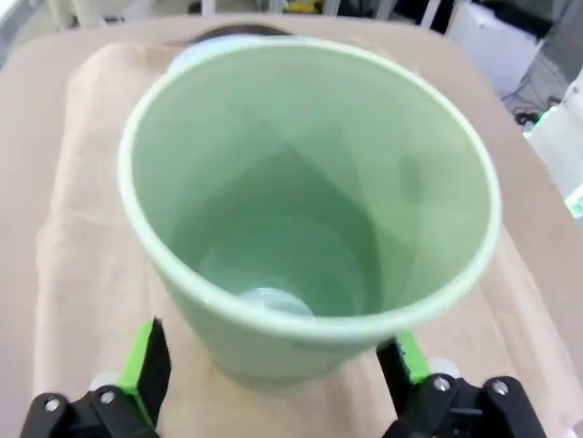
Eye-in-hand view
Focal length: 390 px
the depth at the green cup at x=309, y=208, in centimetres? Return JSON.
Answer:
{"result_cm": 14.8}
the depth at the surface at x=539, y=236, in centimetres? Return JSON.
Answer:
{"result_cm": 30.1}
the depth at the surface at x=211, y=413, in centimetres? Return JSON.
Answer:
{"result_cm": 19.0}
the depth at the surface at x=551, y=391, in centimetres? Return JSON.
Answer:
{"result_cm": 22.0}
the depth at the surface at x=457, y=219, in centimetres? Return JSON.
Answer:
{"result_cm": 9.5}
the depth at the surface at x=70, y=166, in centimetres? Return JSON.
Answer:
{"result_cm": 24.9}
